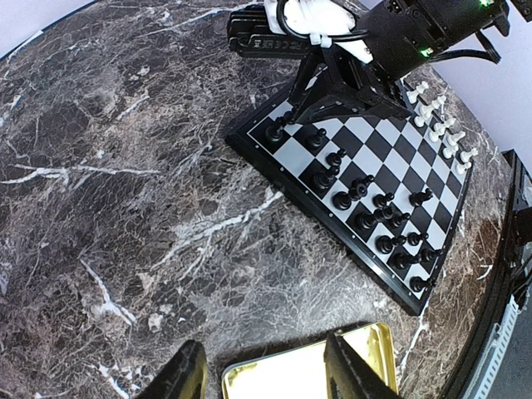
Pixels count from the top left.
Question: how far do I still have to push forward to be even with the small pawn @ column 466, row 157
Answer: 28.7 cm.

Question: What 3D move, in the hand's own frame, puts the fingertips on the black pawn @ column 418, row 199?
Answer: 18.1 cm right, 3.1 cm down and 20.9 cm forward.

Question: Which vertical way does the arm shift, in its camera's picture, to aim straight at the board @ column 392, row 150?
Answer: Up.

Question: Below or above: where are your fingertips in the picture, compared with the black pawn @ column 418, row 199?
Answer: Below.

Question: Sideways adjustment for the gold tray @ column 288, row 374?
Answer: 2.4 cm right.

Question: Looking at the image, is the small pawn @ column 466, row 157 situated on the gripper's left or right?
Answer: Right.

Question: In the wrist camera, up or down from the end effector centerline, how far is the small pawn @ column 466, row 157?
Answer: 0.4 cm up.

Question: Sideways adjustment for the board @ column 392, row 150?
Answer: 15.7 cm right.

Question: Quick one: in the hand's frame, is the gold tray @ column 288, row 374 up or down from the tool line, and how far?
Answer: 14.8 cm down.

